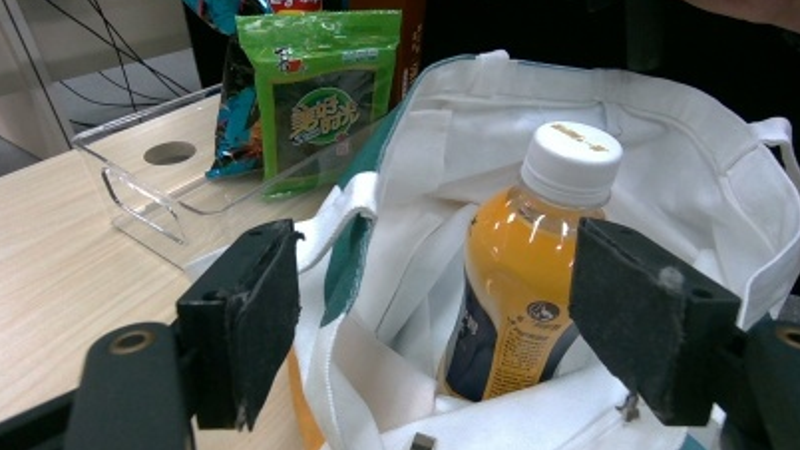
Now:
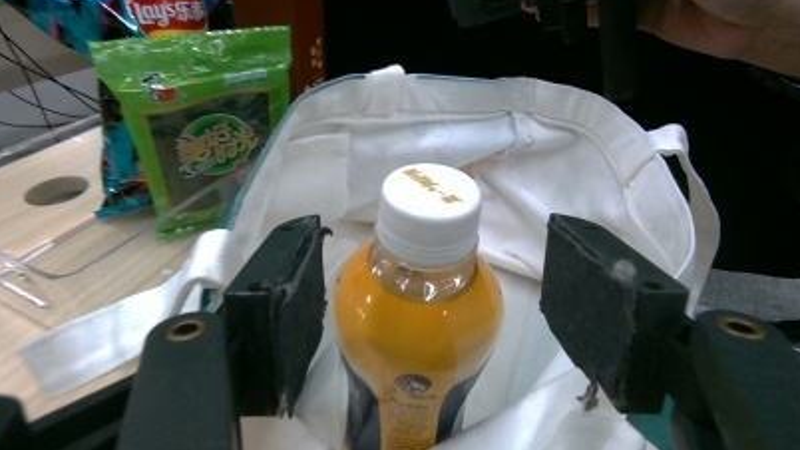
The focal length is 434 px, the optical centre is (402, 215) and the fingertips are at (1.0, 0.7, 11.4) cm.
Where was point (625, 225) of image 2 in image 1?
[719, 212]
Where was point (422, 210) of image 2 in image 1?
[574, 154]
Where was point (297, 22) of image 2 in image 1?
[407, 7]
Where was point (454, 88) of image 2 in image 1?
[551, 76]
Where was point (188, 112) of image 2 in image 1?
[304, 84]
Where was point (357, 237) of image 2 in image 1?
[440, 213]
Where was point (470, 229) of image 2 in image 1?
[610, 176]
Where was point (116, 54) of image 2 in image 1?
[255, 27]
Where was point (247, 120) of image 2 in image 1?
[353, 95]
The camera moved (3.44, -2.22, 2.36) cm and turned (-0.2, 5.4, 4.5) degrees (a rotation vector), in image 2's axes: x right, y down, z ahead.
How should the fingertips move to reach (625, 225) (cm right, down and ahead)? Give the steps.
Same point in image 1: (719, 212)
Lens distortion: small
Corrected for the turn = (719, 212) rotated by (0.2, -5.4, -4.5) degrees = (659, 189)
Parallax in y = 189 - 225 = -36 px
Pixels from centre = 189 - 215 = -26 px
Depth = (focal length · move down - pixels from centre · move ahead) / parallax = (434 · (-2.22) - (-26) · 2.36) / (-36) = (-963.48 - (-61.36)) / (-36) = -902.12 / (-36) = 25.1 cm
Right of the camera = (x - centre x) · depth / focal length = (625 - 402) · 25.1 / 434 = 12.9 cm
Down from the camera = (y - centre y) · depth / focal length = (225 - 215) · 25.1 / 434 = 0.6 cm
From the fingertips = (right, down, depth) - fingertips = (12.9, 0.6, 25.1) - (1.0, 0.7, 11.4) = (11.9, -0.1, 13.7) cm
Would closing now pinch that exact spot? no
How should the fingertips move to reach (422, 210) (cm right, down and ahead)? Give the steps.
Same point in image 1: (574, 154)
Lens distortion: small
Corrected for the turn = (574, 154) rotated by (0.2, -5.4, -4.5) degrees = (523, 143)
Parallax in x = 523 - 422 = 101 px
Pixels from centre = 523 - 402 = 121 px
Depth = (focal length · move right - pixels from centre · move ahead) / parallax = (434 · 3.44 - 121 · 2.36) / 101 = (1492.96 - 285.56) / 101 = 1207.4 / 101 = 12.0 cm
Right of the camera = (x - centre x) · depth / focal length = (422 - 402) · 12.0 / 434 = 0.6 cm
Down from the camera = (y - centre y) · depth / focal length = (210 - 215) · 12.0 / 434 = -0.1 cm
From the fingertips = (right, down, depth) - fingertips = (0.6, -0.1, 12.0) - (1.0, 0.7, 11.4) = (-0.4, -0.8, 0.6) cm
Would closing now pinch that exact spot? maybe
